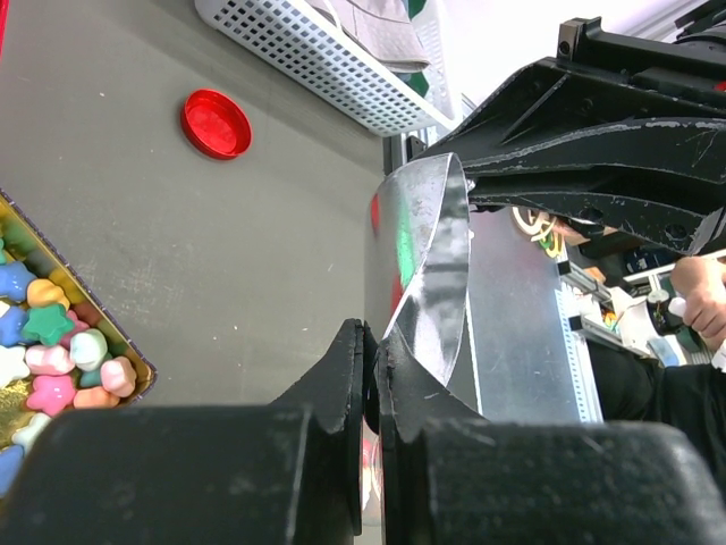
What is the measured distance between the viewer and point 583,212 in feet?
0.650

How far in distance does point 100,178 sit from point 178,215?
0.059 metres

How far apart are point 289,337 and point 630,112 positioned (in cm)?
30.7

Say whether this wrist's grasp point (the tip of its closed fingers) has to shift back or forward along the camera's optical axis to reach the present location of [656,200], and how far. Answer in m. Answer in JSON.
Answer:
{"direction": "forward", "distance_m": 0.031}

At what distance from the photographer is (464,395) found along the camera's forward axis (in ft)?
1.851

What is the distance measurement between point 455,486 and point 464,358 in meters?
0.577

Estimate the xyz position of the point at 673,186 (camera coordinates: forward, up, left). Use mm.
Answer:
(178, 35, -123)

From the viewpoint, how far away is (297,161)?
473mm

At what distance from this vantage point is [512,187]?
7.85 inches

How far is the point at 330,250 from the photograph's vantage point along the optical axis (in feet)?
1.545

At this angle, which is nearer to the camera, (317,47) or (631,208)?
(631,208)

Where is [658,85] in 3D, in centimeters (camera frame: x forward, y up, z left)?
(17.2, 7.4, -11.4)

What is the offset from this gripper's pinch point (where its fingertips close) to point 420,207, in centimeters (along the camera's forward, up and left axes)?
(0.8, 4.3, -1.7)

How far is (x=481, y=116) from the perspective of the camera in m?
0.212

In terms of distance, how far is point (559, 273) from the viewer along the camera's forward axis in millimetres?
976

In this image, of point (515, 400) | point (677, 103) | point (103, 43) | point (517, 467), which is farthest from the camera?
point (515, 400)

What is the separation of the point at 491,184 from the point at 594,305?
1.023 metres

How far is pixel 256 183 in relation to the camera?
0.422 metres

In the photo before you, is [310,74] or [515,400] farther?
[515,400]

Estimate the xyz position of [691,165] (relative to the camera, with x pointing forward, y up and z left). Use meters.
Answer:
(0.162, 0.040, -0.120)

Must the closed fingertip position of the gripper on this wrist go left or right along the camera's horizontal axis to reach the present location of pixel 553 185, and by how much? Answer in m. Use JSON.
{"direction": "right", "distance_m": 0.080}

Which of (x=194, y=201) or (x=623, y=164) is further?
(x=194, y=201)

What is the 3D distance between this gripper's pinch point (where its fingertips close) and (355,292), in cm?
33.2

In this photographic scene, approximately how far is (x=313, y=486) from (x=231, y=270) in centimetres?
35.0

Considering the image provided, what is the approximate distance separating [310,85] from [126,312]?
328mm

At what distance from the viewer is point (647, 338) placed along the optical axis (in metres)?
1.094

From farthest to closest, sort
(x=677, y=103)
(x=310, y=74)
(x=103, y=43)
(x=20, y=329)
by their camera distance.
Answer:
1. (x=310, y=74)
2. (x=103, y=43)
3. (x=20, y=329)
4. (x=677, y=103)
